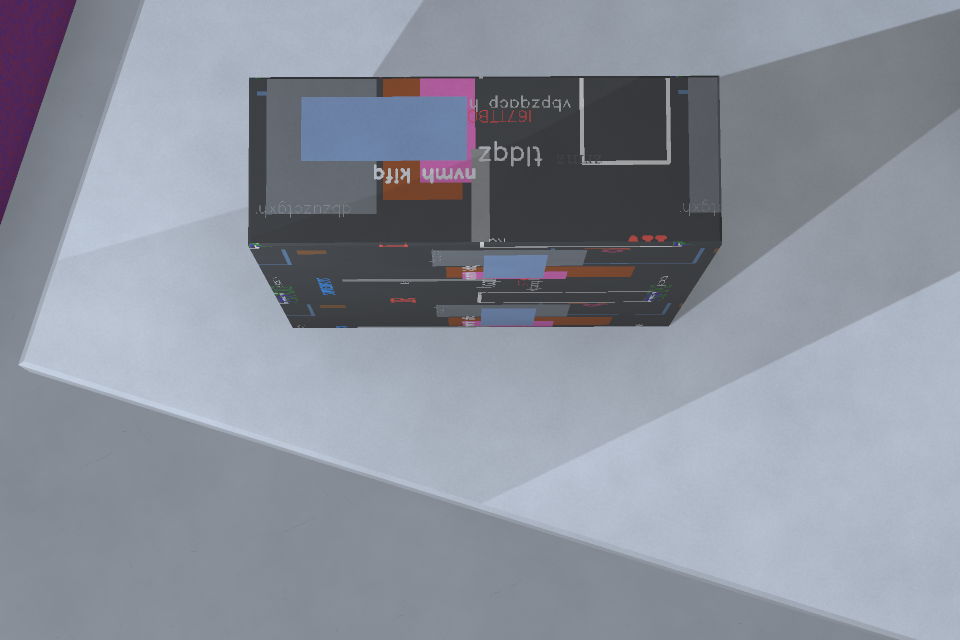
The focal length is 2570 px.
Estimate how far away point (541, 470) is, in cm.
100.7
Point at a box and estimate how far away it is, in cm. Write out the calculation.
Pixel: (484, 198)
Opposite edges: (248, 202), (720, 200)
Apparent size = √((720 - 248)² + (202 - 200)²) = 472 px
True size ≈ 14.8 cm
Depth = focal length · true size / apparent size = 2570 · 14.8 / 472 = 80.6 cm
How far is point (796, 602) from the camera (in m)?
1.001
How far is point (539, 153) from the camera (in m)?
0.806
